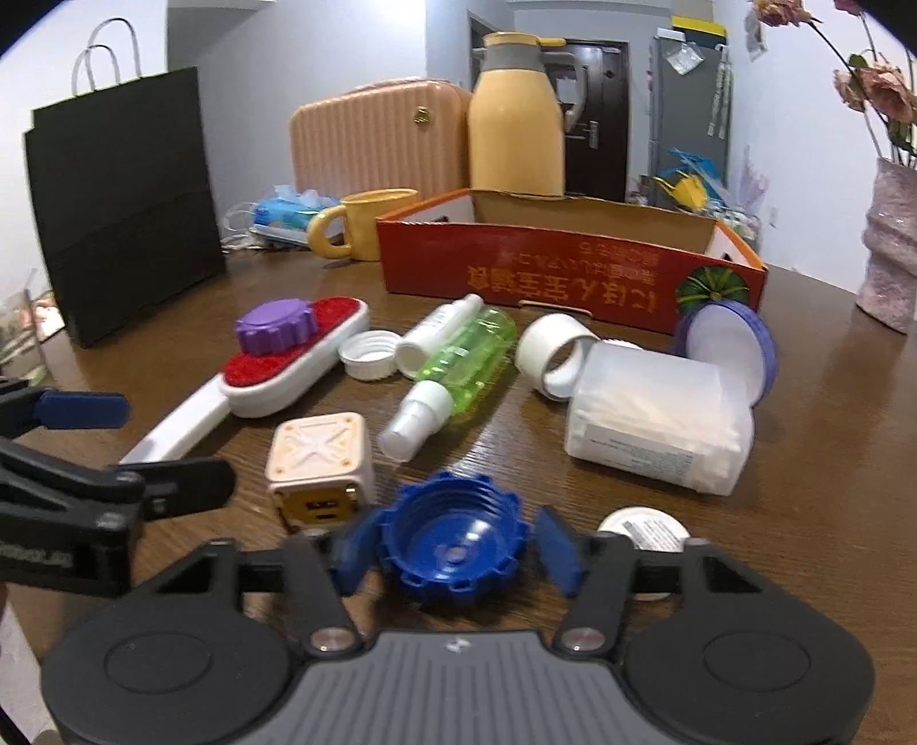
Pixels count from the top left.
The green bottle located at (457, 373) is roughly 3.3 centimetres across.
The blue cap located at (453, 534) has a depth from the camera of 14.2 centimetres.
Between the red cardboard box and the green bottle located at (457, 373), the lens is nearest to the green bottle.
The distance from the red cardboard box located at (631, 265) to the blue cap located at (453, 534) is 24.4 centimetres.
